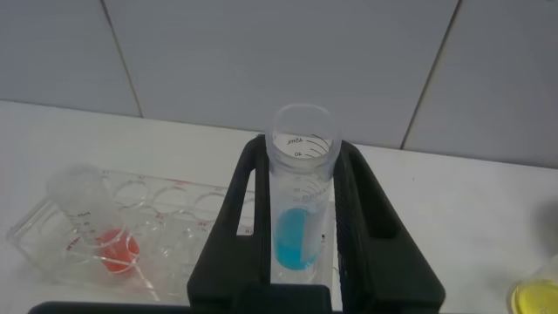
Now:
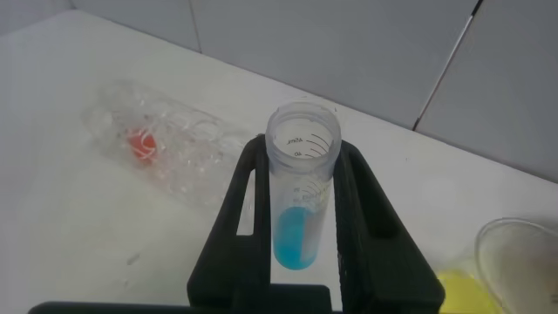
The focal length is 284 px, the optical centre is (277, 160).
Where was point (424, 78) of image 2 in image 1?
[408, 97]
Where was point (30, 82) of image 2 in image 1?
out of view
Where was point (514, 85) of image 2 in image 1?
[491, 88]
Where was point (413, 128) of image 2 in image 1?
[401, 147]
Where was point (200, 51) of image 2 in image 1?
[142, 115]
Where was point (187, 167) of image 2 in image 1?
[188, 261]
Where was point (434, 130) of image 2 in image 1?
[422, 144]
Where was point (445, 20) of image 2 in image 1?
[423, 39]
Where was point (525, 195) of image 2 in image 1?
[523, 184]
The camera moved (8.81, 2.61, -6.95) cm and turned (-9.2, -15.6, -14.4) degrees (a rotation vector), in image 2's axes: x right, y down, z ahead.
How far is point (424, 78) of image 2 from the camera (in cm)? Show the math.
In image 1: (408, 97)
Lens distortion: small
With the camera's turn undone = (408, 97) rotated by (9.2, 15.6, 14.4) degrees = (550, 84)
Disparity in x = 550 - 424 = 126 px
Pixels from centre = 550 - 277 = 273 px
Depth = (focal length * move right - pixels from centre * move ahead) / disparity = (284 * 8.81 - 273 * (-6.95)) / 126 = (2502.04 - (-1897.35)) / 126 = 4399.39 / 126 = 34.9 cm
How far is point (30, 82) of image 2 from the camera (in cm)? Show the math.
In image 1: out of view, so can't triangulate
Depth by eye ≈ 50.9 cm
